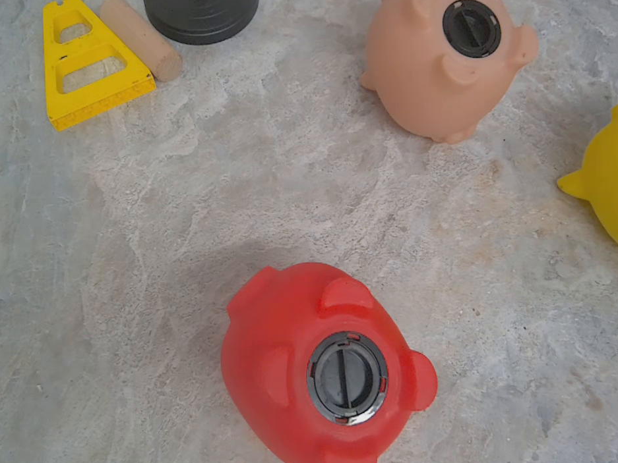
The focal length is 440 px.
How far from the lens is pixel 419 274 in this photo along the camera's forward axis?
1.142 ft

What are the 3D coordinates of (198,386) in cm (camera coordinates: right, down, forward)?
(-8.0, 10.3, 30.6)

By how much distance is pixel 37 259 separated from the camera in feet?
1.072

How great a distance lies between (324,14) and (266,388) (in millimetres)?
350

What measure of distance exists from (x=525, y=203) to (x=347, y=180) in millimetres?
146

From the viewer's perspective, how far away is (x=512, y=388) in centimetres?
32.4

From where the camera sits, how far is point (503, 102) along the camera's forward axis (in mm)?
411

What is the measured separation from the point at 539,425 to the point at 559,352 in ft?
0.171

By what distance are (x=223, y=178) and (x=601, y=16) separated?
39.9 centimetres

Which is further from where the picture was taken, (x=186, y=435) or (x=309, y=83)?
(x=309, y=83)

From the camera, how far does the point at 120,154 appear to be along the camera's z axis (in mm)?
364

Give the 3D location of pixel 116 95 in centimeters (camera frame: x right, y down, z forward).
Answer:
(-17.0, -11.0, 37.3)

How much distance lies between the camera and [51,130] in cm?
36.7

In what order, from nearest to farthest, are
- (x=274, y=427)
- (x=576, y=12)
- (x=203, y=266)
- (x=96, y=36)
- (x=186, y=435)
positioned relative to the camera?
(x=274, y=427) < (x=186, y=435) < (x=203, y=266) < (x=96, y=36) < (x=576, y=12)

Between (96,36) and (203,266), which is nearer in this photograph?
(203,266)

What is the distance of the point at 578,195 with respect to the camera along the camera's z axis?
1.235ft

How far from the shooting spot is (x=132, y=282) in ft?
1.073

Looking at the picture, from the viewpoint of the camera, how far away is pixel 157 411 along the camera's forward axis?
0.978 feet

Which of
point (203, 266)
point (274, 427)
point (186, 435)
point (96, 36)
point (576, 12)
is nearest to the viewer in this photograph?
point (274, 427)

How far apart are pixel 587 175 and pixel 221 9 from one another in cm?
33.9

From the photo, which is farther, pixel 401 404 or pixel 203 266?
pixel 203 266

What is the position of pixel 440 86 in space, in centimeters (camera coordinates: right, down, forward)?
(9.0, -9.5, 31.8)

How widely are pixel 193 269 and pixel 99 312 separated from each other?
74 millimetres
